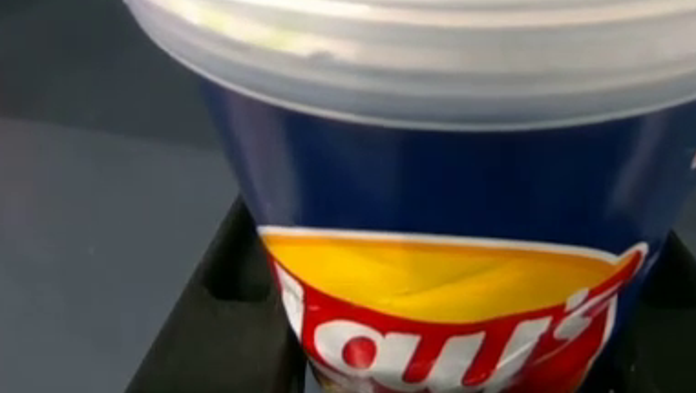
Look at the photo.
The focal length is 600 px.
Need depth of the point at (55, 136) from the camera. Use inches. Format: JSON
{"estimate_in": 12.7}
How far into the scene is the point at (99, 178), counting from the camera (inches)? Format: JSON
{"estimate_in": 11.9}
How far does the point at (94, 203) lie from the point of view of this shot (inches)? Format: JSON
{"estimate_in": 11.5}
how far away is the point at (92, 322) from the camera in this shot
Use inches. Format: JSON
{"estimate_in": 10.1}
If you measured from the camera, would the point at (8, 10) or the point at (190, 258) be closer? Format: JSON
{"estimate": "point at (190, 258)"}
